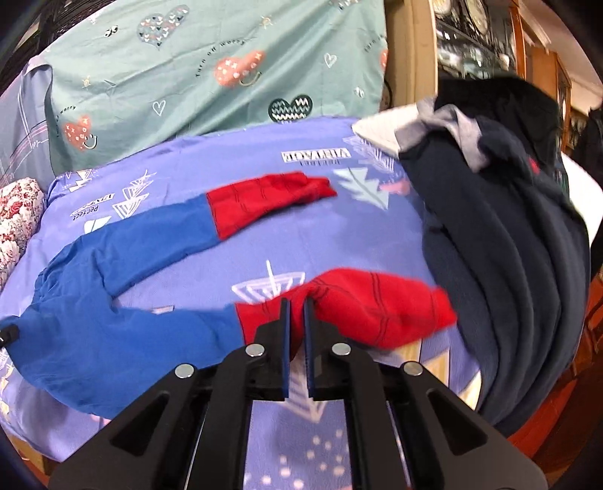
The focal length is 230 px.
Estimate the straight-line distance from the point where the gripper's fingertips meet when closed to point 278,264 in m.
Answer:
0.16

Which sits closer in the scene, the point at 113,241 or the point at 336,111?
the point at 113,241

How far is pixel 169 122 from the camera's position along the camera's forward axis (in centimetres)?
56.0

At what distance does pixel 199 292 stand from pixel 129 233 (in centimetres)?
21.9

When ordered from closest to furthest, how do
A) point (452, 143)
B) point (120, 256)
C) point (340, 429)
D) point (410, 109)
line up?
1. point (340, 429)
2. point (452, 143)
3. point (120, 256)
4. point (410, 109)

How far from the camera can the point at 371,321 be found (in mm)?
125

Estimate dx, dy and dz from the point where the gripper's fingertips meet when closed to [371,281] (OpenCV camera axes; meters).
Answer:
(0.045, -0.014, 0.012)

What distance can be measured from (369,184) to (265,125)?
36.7 centimetres

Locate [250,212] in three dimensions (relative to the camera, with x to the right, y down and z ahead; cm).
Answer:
(-7.5, -5.1, 34.7)

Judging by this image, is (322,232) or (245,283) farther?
(322,232)

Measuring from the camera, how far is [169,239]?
320mm

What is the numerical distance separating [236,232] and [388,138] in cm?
44.4

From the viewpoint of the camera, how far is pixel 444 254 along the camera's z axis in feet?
0.78

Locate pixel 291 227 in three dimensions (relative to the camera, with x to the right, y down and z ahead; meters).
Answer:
(-0.011, -0.027, 0.344)

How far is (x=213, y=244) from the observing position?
12.44 inches

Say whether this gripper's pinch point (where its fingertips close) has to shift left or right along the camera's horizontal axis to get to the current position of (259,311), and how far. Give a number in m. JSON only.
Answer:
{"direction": "left", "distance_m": 0.037}

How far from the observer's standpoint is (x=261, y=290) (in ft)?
0.84

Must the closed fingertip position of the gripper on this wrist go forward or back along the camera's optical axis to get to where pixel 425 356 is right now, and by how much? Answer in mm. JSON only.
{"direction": "forward", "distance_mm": 31}

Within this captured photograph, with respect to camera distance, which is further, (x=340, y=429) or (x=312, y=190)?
(x=312, y=190)

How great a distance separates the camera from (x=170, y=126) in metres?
0.57

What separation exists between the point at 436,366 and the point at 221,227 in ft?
1.04

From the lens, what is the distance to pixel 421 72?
0.62 metres

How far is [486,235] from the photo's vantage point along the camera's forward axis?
184 mm

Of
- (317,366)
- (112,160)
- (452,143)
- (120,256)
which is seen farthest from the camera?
(112,160)

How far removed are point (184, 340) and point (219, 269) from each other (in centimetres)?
11.2

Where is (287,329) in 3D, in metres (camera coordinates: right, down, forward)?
(-0.004, 0.033, 0.088)

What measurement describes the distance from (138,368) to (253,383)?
0.18 m
